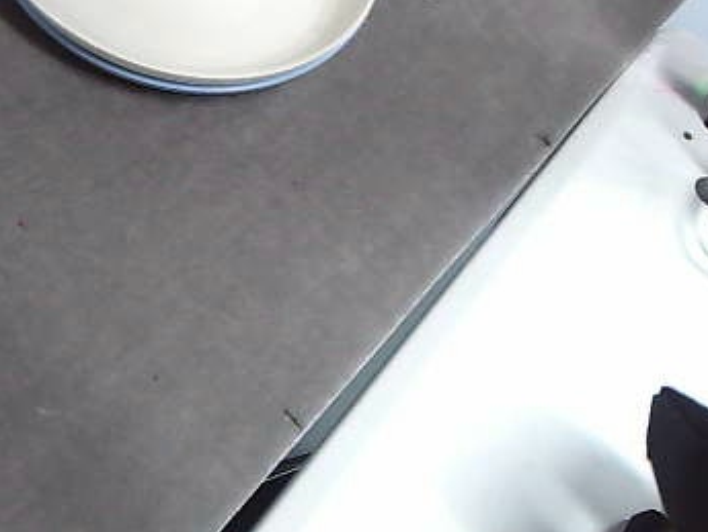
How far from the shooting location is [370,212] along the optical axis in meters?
0.455

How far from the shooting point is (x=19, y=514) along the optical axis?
0.344 metres

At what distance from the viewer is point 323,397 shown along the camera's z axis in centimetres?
40.4

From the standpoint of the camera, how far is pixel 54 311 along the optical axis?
0.378 m

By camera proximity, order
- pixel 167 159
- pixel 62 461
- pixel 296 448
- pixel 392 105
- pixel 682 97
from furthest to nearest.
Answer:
pixel 682 97, pixel 392 105, pixel 167 159, pixel 296 448, pixel 62 461

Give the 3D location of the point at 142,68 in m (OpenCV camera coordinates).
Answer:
(-0.097, -0.091, 0.420)

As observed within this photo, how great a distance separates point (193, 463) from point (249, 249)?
9.9cm

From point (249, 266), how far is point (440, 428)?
110mm

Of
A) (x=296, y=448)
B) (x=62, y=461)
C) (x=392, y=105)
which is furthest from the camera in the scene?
(x=392, y=105)

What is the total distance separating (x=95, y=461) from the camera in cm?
36.0

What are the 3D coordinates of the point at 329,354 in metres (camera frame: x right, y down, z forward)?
(-0.011, 0.039, 0.414)

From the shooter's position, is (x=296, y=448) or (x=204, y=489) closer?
(x=204, y=489)

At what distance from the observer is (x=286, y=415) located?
396 mm

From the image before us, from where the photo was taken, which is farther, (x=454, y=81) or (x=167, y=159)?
(x=454, y=81)

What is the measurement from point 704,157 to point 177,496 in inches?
14.06

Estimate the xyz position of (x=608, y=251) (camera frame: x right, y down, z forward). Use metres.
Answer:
(0.132, -0.008, 0.492)

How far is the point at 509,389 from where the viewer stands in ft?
1.434

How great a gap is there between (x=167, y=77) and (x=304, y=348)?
14.0 cm

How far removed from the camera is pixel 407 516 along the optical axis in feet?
1.293

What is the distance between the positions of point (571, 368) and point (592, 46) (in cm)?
21.5

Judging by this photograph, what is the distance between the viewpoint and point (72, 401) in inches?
14.43

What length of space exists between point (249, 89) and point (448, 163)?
0.363ft

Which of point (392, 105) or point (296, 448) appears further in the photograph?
point (392, 105)
